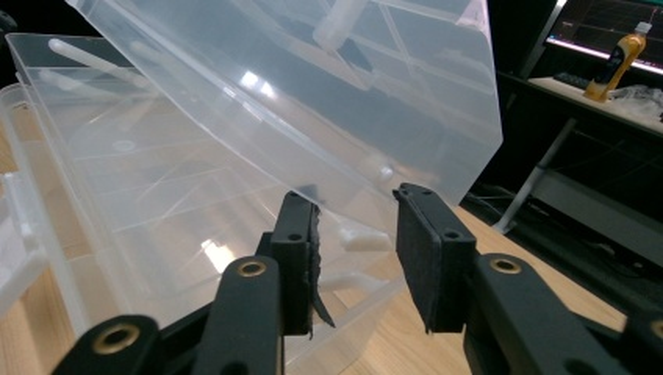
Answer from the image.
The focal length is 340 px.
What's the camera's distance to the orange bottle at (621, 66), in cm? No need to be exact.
98 cm.
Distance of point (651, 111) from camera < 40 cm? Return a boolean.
False
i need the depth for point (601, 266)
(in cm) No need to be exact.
160 cm.
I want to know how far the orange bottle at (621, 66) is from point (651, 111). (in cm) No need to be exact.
15 cm.
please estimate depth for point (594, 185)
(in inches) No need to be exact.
61 in.
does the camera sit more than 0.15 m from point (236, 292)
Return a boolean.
False
